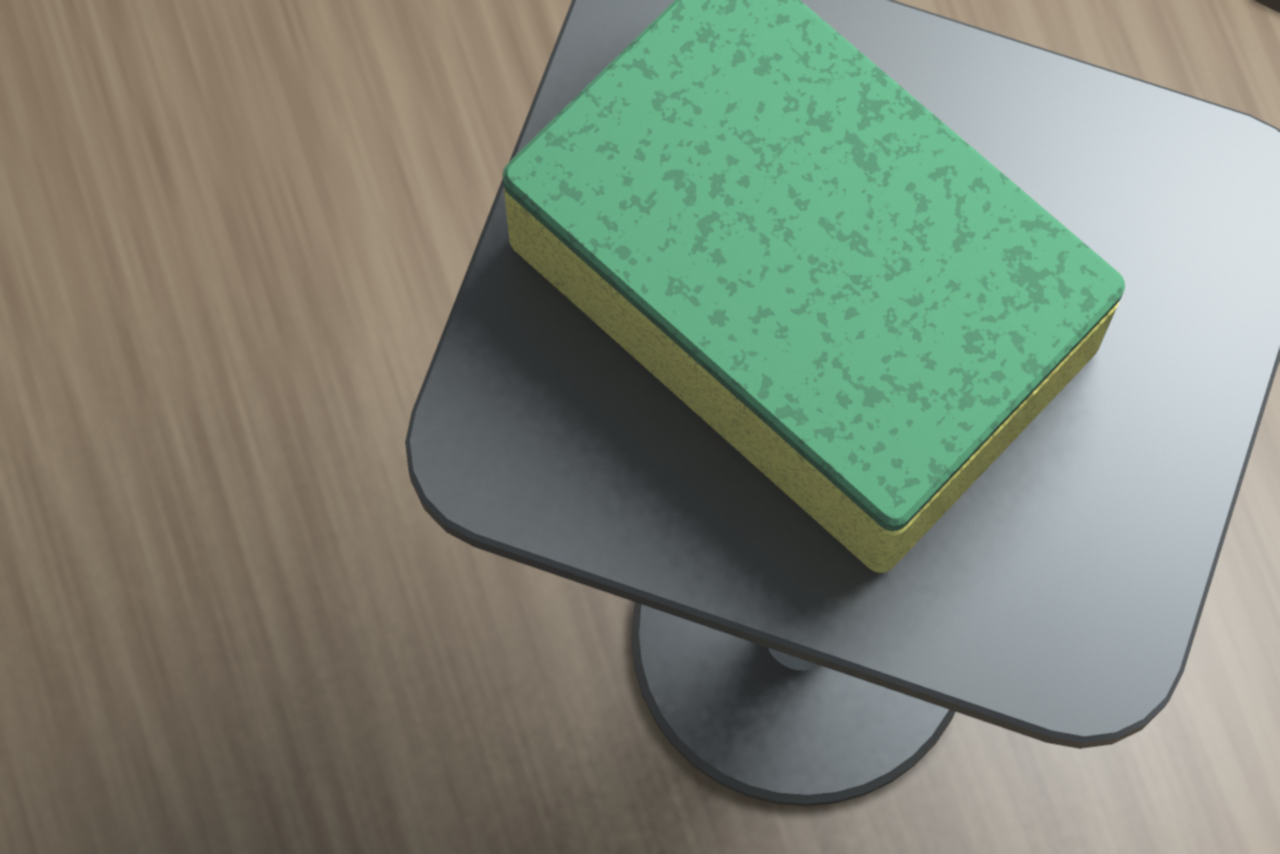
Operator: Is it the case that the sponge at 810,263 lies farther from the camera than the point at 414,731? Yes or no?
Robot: no
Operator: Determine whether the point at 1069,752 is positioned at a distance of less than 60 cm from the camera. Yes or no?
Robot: no
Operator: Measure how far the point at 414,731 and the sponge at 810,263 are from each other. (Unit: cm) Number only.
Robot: 31.7
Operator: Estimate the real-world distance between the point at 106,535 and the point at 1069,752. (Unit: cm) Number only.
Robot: 26.8
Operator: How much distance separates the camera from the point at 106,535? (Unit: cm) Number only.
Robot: 87.8
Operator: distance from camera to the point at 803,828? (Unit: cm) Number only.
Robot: 85.4
